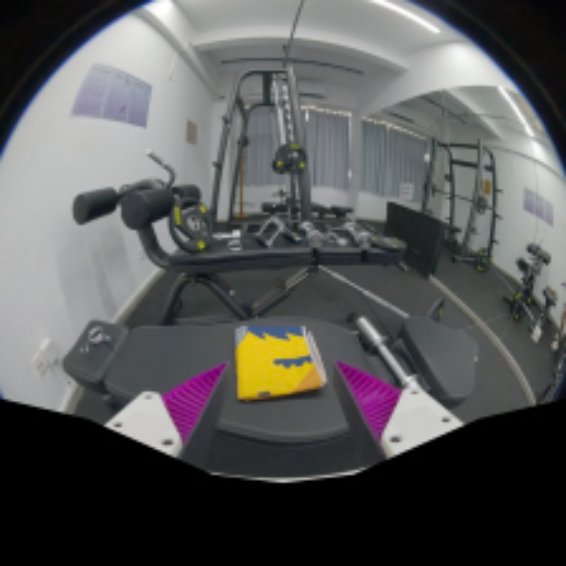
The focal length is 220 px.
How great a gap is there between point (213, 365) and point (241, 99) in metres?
2.896

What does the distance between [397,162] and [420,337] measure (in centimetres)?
540.0

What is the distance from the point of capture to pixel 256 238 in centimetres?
107.8

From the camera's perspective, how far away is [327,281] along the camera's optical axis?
2.052m

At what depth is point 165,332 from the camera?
21.72 inches

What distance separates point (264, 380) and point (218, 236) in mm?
831

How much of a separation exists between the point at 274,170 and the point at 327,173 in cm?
173.2

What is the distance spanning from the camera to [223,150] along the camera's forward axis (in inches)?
75.06

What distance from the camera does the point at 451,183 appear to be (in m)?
3.619

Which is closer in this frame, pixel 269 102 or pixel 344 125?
pixel 269 102

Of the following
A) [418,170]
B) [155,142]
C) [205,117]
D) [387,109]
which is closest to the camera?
[155,142]

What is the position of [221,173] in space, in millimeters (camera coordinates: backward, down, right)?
(-2053, -1142, -651)

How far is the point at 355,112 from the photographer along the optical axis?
139.83 inches

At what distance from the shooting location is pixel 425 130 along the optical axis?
3451mm

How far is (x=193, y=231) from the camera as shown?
91.8 cm

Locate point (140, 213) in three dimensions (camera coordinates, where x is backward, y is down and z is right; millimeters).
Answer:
(-633, -243, -505)

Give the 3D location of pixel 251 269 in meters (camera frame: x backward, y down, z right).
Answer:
(-0.951, -0.057, -0.138)

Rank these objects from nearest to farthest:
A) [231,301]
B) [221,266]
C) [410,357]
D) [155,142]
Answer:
[410,357]
[221,266]
[231,301]
[155,142]

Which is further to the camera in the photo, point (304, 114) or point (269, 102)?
point (304, 114)

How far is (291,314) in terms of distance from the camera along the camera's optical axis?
158.1 cm

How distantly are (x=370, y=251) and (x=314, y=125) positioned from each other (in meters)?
4.420

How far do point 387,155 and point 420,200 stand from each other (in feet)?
5.046

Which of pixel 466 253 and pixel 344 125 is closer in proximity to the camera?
pixel 466 253
